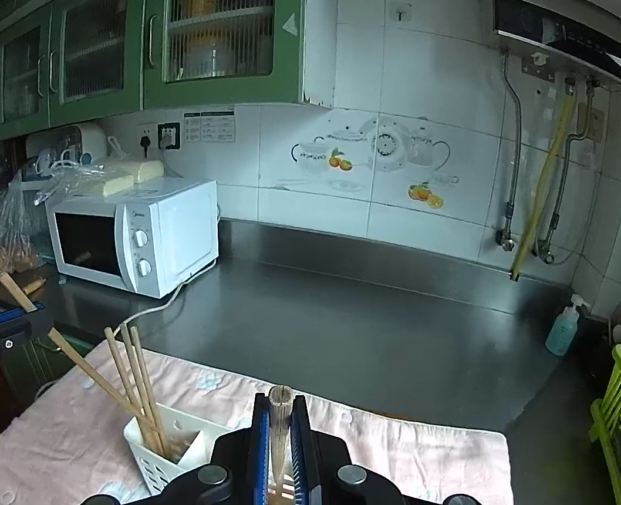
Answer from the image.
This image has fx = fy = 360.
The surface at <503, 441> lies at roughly 48.2 centimeters from the camera.
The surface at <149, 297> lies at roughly 83.7 centimeters from the camera.
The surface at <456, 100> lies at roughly 83.5 centimeters from the camera.
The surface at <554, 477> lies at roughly 41.9 centimeters from the camera.
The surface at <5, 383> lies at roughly 98.4 centimeters from the camera.
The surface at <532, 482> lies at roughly 41.4 centimeters from the camera.
